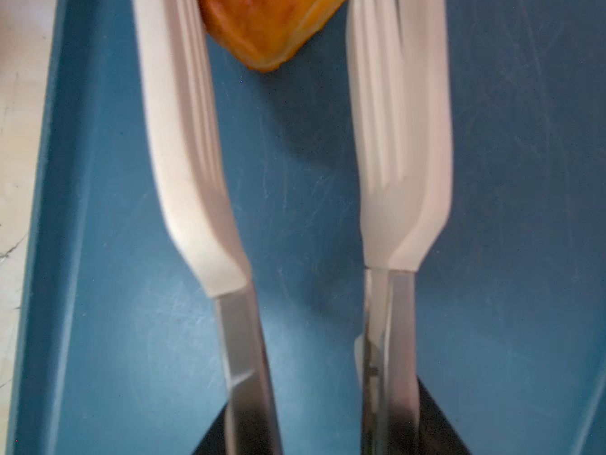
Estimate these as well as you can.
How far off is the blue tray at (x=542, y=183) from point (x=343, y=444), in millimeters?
Point (x=343, y=444) and the blue tray at (x=542, y=183) are 145 mm apart.
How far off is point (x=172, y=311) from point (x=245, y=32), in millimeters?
Point (x=245, y=32) and point (x=172, y=311) are 103 mm apart.
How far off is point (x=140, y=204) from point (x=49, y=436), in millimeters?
Point (x=49, y=436) and point (x=140, y=204) are 101 mm apart.
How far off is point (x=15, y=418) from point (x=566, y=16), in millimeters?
Point (x=566, y=16) and point (x=15, y=418) are 266 mm apart.
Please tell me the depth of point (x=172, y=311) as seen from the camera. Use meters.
Point (x=172, y=311) lies at roughly 0.131 m from the camera.
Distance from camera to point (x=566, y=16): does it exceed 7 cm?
Yes
